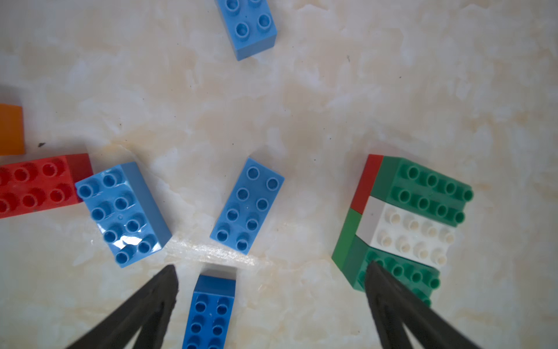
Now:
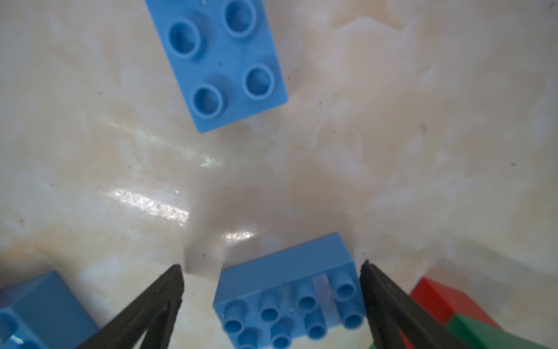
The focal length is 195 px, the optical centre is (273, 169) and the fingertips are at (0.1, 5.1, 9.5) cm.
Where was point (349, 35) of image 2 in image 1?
[303, 13]
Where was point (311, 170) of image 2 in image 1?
[292, 84]
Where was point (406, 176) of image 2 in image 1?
[345, 86]
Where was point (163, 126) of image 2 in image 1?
[211, 61]
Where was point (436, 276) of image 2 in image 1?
[377, 152]
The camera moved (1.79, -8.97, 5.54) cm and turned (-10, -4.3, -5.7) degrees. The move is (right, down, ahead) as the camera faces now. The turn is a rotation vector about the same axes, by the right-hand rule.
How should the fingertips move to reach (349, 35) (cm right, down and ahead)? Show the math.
In image 1: (303, 13)
Lens distortion: small, but non-square pixels can throw off triangulation
Depth ~ 7.6 cm
Right of the camera ~ 3.0 cm
Down from the camera ~ -4.9 cm
From the fingertips = (right, down, depth) - fingertips = (3.0, -4.9, 7.6) - (0.1, 5.1, 9.5) = (2.9, -10.0, -1.9) cm
Is that point where the fingertips would close? no
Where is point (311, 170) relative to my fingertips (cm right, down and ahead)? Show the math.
In image 1: (292, 84)
Lens distortion: small, but non-square pixels can throw off triangulation
Depth ~ 9.0 cm
Right of the camera = (x - centre x) * depth / focal length = (311 - 273) * 9.0 / 195 = 1.8 cm
Down from the camera = (y - centre y) * depth / focal length = (170 - 169) * 9.0 / 195 = 0.0 cm
From the fingertips = (right, down, depth) - fingertips = (1.8, 0.0, 9.0) - (0.1, 5.1, 9.5) = (1.7, -5.1, -0.5) cm
Is that point where the fingertips would close? no
